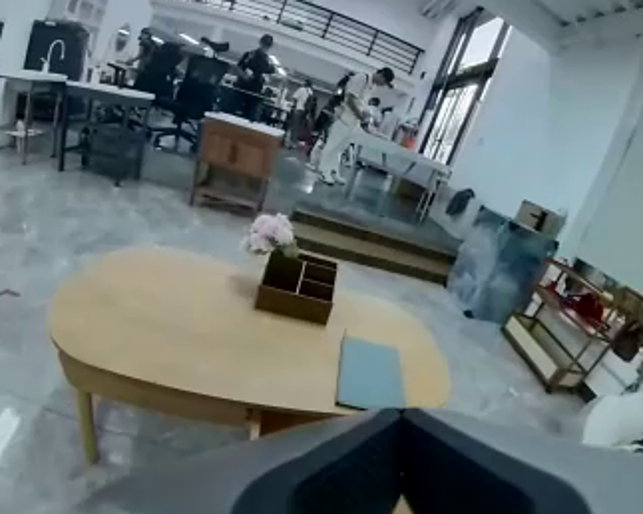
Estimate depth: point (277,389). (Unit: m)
0.56 metres

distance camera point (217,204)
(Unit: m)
2.74 metres

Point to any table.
(196,335)

